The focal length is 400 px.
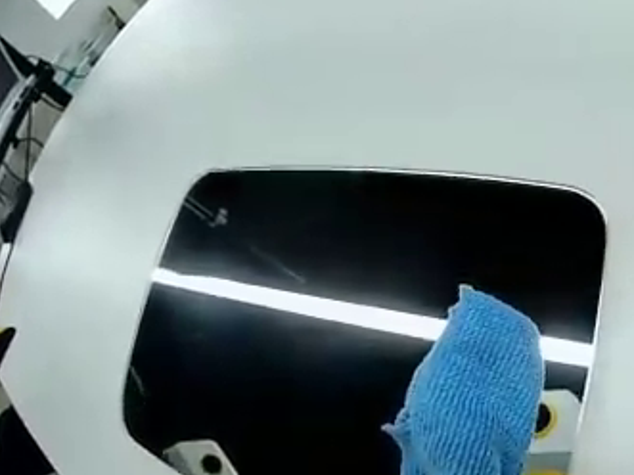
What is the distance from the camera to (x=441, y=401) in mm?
96

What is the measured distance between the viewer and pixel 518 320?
0.101m

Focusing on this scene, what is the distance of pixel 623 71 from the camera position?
0.149m

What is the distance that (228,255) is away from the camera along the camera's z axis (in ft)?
0.670

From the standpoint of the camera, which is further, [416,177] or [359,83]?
[359,83]

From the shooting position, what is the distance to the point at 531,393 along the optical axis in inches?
3.67

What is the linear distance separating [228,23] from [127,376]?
335mm

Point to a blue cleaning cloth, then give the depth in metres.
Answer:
(474, 399), 0.093 metres

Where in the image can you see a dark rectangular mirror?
[366,307]

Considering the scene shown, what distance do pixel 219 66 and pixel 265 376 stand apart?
0.272m

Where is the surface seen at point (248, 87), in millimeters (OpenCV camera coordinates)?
(-56, -110, 282)

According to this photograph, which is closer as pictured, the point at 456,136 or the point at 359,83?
the point at 456,136

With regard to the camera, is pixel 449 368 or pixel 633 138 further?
pixel 633 138

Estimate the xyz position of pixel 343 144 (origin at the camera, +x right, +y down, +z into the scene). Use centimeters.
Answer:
(1.2, -4.8, 20.4)

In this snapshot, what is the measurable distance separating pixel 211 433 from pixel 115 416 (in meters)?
0.097

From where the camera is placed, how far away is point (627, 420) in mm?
92

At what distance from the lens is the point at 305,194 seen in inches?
7.67

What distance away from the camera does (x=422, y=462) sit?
0.304ft

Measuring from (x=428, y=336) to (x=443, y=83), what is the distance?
13.3 centimetres
